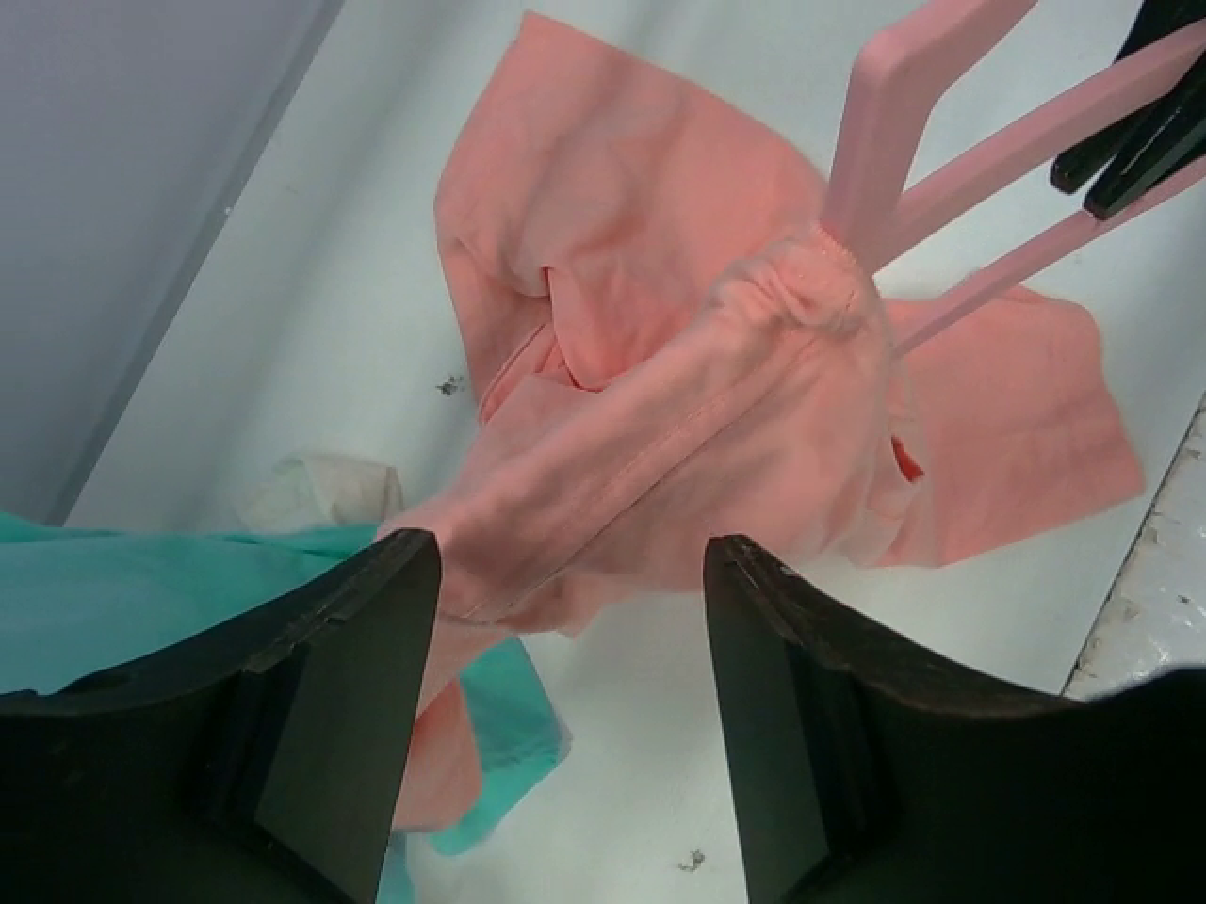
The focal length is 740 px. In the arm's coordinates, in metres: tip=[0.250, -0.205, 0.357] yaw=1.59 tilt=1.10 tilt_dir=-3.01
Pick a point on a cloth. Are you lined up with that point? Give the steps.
Cloth: at (688, 375)
Spot straight below the gripper: (575, 549)
Gap right in the image ≈ 0.026 m
Gap up in the image ≈ 0.035 m
Image right, in the arm's axes = (cos(yaw), sin(yaw)) = (cos(1.59), sin(1.59)) = (-0.019, 1.000)
Image up, in the arm's axes = (-sin(yaw), cos(yaw)) = (-1.000, -0.019)
Move = gap right × image right + gap up × image up = 0.026 × (-0.019, 1.000) + 0.035 × (-1.000, -0.019) = (-0.035, 0.025) m
Goal = tip + move = (0.250, -0.205) + (-0.035, 0.025) = (0.215, -0.180) m
Distance to move = √((-0.035)² + 0.025²) = 0.043 m
Lined up (within 0.02 m)? 0.043 ≥ 0.02, so no
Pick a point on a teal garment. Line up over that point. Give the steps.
Teal garment: at (95, 601)
Spot straight below the gripper: (575, 549)
Gap right in the image ≈ -0.277 m
Gap up in the image ≈ -0.008 m
Image right, in the arm's axes = (cos(yaw), sin(yaw)) = (cos(1.59), sin(1.59)) = (-0.019, 1.000)
Image up, in the arm's axes = (-sin(yaw), cos(yaw)) = (-1.000, -0.019)
Move = gap right × image right + gap up × image up = -0.277 × (-0.019, 1.000) + (-0.008) × (-1.000, -0.019) = (0.013, -0.277) m
Goal = tip + move = (0.250, -0.205) + (0.013, -0.277) = (0.263, -0.482) m
Distance to move = √(0.013² + (-0.277)²) = 0.277 m
Lined up already (within 0.02 m)? 0.277 ≥ 0.02, so no
